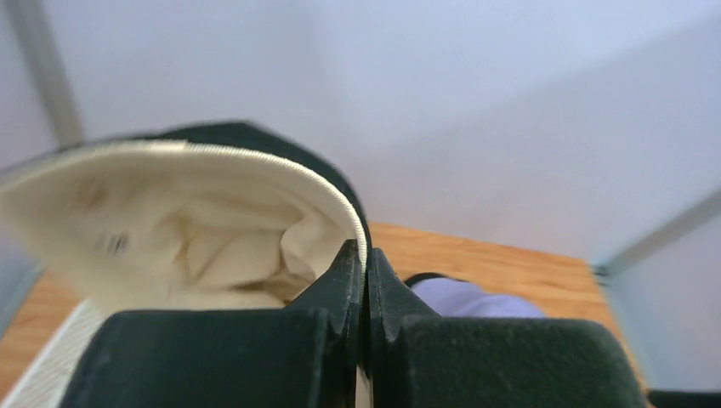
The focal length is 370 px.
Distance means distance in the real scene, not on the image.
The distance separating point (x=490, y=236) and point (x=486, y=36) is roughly 48.3 centimetres.
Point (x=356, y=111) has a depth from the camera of 57.7 centimetres.
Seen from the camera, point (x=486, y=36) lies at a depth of 49.2 centimetres.
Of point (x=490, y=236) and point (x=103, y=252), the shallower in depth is point (x=103, y=252).
